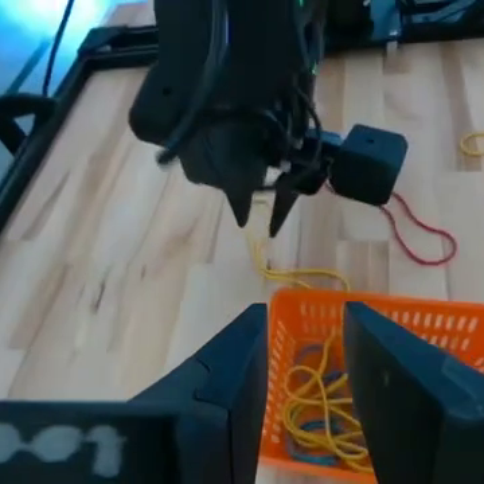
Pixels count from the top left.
- the basket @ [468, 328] sideways distance from gripper (cm; positive means right): +12.1
- the basket distance from lens (cm): 28.7
- wrist image vertical delta from the gripper's centerline to the basket (cm; positive means up): -9.4
